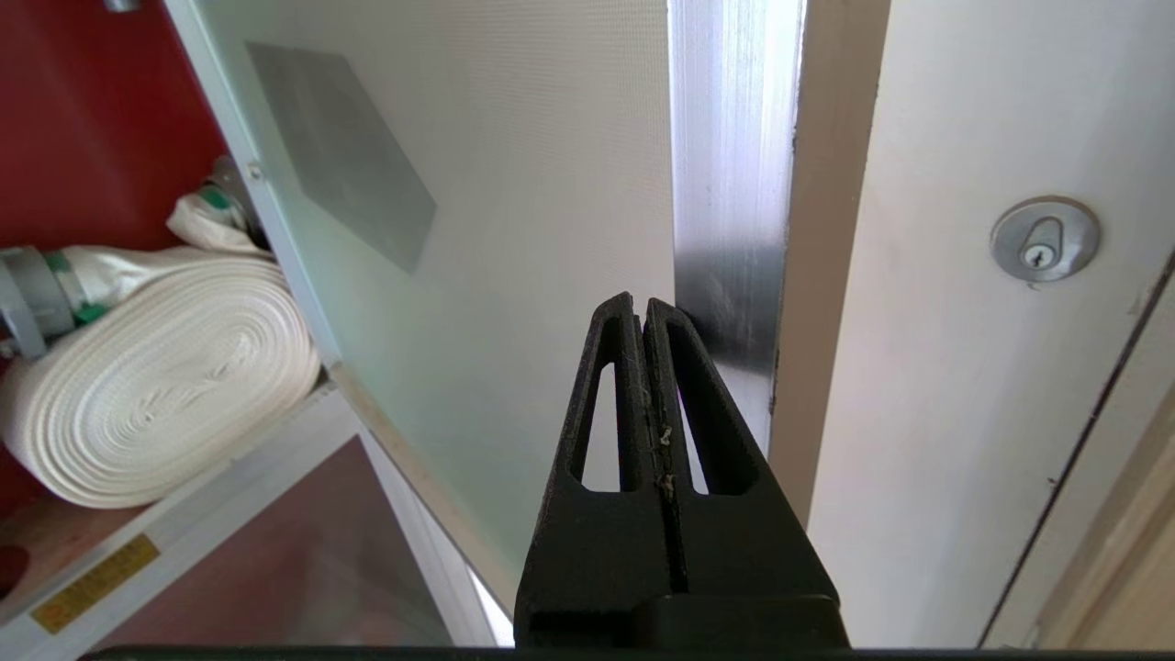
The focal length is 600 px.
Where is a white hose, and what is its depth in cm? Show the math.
Pixel: (161, 386)
Endpoints: (114, 308), (206, 466)
Size in the image = √((206 - 114)² + (466 - 308)²) = 183 px
Physical size ≈ 18.2 cm
Distance = focal length · physical size / size in the image = 600 · 18.2 / 183 = 59.7 cm
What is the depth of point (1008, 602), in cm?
41.7
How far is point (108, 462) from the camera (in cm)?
55.2
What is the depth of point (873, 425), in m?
0.42
